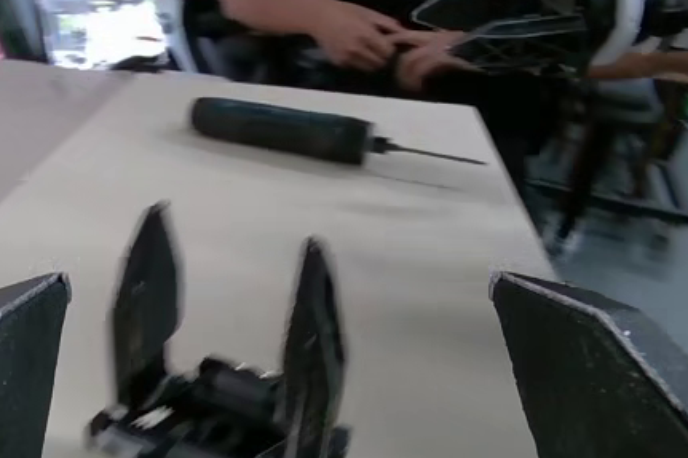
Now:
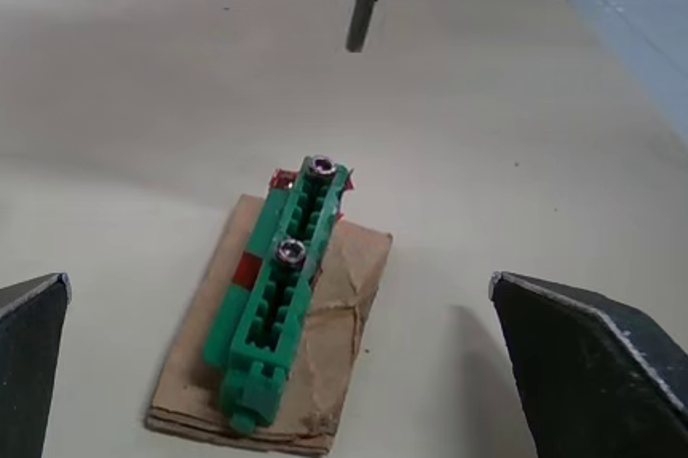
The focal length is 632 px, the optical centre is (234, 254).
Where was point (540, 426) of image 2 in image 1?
on the gripper
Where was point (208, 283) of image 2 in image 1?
out of view
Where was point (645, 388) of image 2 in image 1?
on the gripper
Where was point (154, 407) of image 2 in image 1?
out of view
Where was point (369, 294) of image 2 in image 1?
out of view
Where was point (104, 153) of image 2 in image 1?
out of view
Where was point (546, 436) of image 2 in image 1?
on the gripper
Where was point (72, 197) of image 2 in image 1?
out of view
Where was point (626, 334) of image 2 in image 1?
on the gripper
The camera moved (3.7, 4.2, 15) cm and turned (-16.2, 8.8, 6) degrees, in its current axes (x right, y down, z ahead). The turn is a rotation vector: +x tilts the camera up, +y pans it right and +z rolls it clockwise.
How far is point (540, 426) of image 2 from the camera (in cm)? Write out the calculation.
In image 1: it moves with the camera, so can't triangulate
Estimated depth ≈ 8.9 cm
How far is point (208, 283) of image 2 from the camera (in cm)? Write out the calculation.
In image 1: out of view, so can't triangulate
Estimated depth ≈ 10.8 cm
